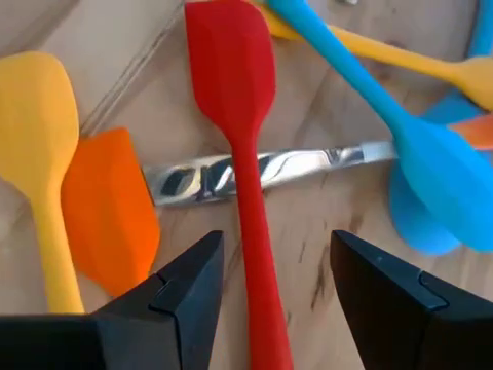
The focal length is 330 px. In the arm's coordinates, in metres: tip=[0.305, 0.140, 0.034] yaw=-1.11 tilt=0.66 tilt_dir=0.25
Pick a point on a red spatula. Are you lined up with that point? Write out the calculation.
Red spatula: pixel (242, 155)
Going straight down, the gripper lands at: (262, 250)
Gap right in the image ≈ -0.010 m
Gap up in the image ≈ 0.041 m
Image right, in the arm's axes = (cos(yaw), sin(yaw)) = (cos(-1.11), sin(-1.11)) = (0.445, -0.896)
Image up, in the arm's axes = (-sin(yaw), cos(yaw)) = (0.896, 0.445)
Move = gap right × image right + gap up × image up = -0.010 × (0.445, -0.896) + 0.041 × (0.896, 0.445) = (0.032, 0.027) m
Target = tip + move = (0.305, 0.140) + (0.032, 0.027) = (0.337, 0.167) m
Length of the move = √(0.032² + 0.027²) = 0.042 m
Lined up (within 0.02 m)? 0.042 ≥ 0.02, so no
